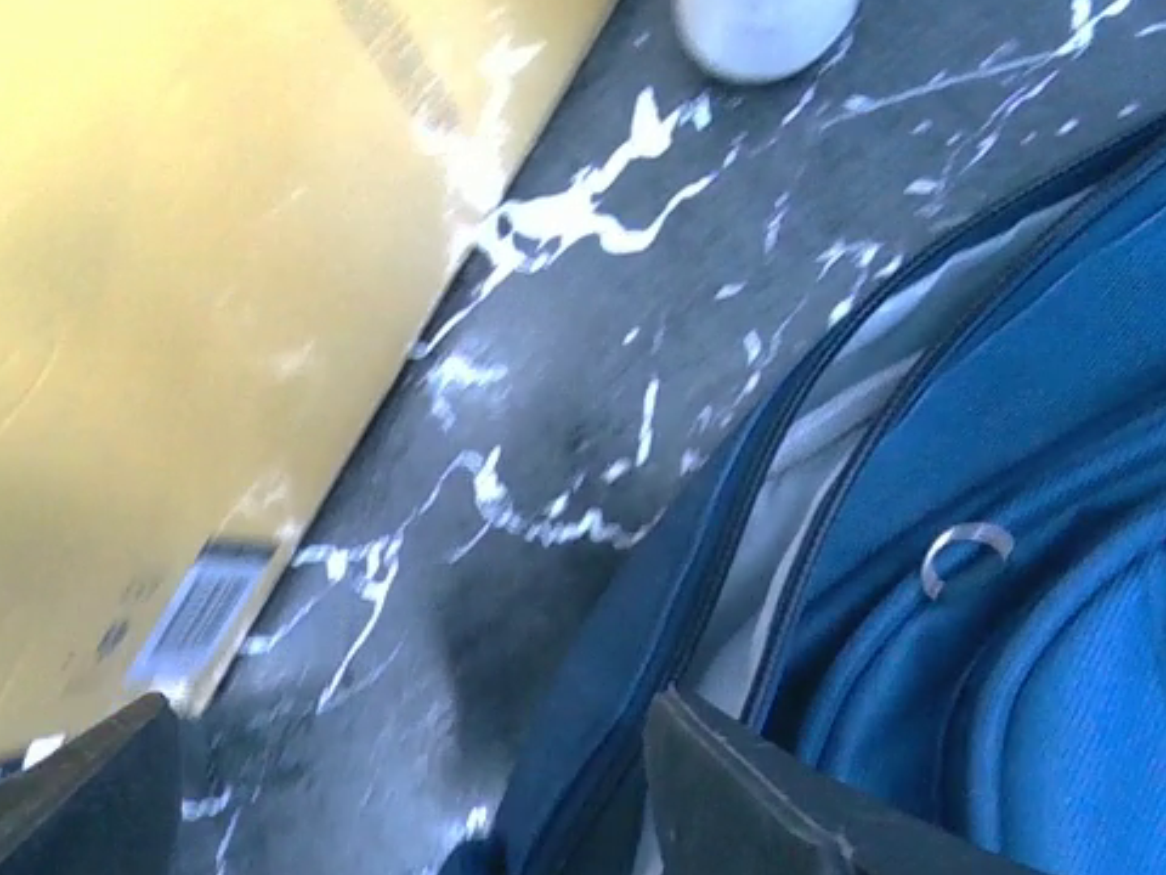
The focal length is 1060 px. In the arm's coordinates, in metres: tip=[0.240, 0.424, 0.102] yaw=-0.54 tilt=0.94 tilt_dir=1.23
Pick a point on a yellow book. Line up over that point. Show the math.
Yellow book: at (74, 249)
Spot straight below the gripper: (515, 678)
Offset right in the picture ≈ -0.030 m
Offset up in the picture ≈ 0.056 m
Picture right, in the arm's axes = (cos(yaw), sin(yaw)) = (cos(-0.54), sin(-0.54)) = (0.858, -0.514)
Picture up, in the arm's axes = (-sin(yaw), cos(yaw)) = (0.514, 0.858)
Move = offset right × picture right + offset up × picture up = -0.030 × (0.858, -0.514) + 0.056 × (0.514, 0.858) = (0.003, 0.063) m
Goal = tip + move = (0.240, 0.424) + (0.003, 0.063) = (0.243, 0.487) m
Length of the move = √(0.003² + 0.063²) = 0.063 m
Lined up before moving (within 0.02 m)? 0.063 ≥ 0.02, so no
